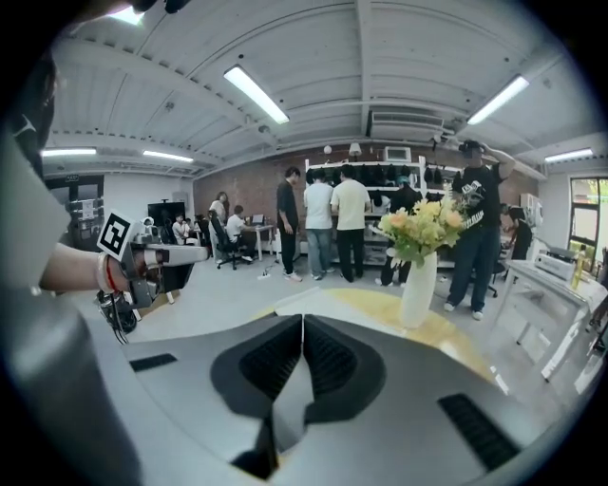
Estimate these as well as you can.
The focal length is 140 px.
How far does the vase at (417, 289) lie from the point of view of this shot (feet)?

1.0

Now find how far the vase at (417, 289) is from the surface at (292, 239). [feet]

6.4

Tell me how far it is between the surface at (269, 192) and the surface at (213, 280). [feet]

8.4

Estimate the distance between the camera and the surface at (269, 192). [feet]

11.9

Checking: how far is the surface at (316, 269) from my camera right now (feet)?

7.5

